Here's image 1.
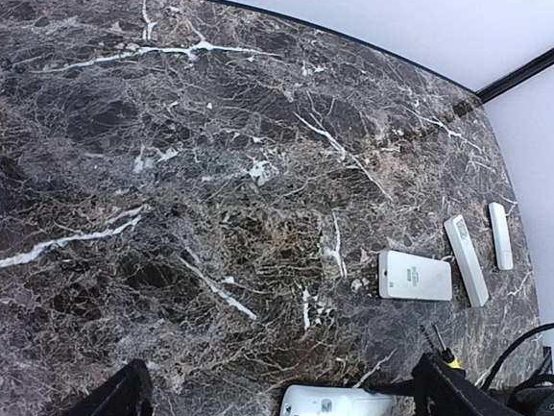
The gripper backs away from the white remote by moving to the left.
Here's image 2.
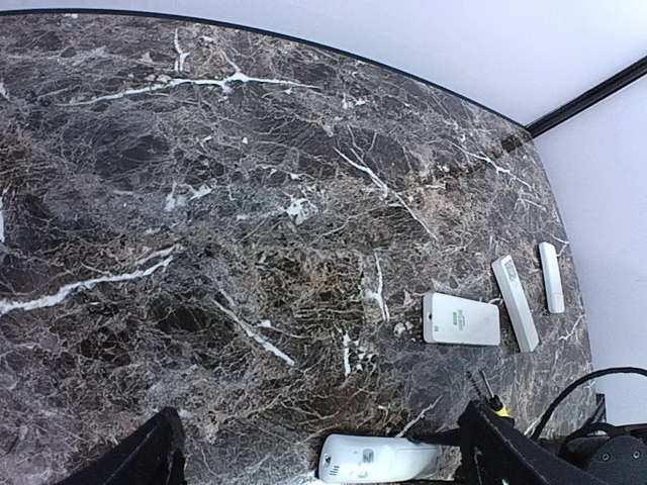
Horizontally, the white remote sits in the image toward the right.
